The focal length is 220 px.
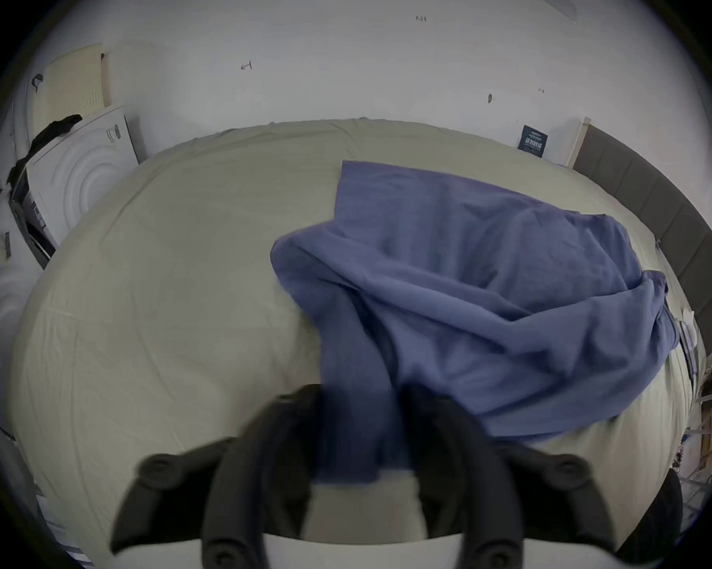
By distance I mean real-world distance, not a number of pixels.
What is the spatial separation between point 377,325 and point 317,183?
7.36 inches

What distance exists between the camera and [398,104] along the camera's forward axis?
67.4cm

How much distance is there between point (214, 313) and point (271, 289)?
0.143 feet

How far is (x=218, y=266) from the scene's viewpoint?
0.16 meters

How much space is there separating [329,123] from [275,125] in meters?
0.19

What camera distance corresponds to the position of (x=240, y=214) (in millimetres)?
205

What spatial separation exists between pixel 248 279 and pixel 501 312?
0.20 meters

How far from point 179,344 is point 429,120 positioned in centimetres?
101.7

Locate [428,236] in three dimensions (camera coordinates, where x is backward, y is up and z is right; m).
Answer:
(-0.211, 0.048, 0.072)

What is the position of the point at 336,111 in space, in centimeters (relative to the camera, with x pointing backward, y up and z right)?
(-69.5, 67.0, -7.8)

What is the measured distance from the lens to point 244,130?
577 mm

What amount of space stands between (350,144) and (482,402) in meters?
0.44

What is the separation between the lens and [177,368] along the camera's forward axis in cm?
10.5

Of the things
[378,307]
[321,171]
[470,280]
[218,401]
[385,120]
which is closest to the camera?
[218,401]

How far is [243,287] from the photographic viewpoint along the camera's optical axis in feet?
0.48

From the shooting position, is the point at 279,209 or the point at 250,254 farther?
the point at 279,209

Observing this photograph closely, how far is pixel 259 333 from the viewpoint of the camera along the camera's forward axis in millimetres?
126

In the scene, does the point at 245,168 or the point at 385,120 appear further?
the point at 385,120

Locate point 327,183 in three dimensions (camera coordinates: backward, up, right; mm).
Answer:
(-247, 120, -34)

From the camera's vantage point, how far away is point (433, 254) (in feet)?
0.65

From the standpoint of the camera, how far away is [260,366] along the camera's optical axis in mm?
113

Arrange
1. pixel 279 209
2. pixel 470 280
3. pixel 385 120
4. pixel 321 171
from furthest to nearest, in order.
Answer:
pixel 385 120 → pixel 321 171 → pixel 279 209 → pixel 470 280

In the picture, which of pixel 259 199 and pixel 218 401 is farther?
pixel 259 199
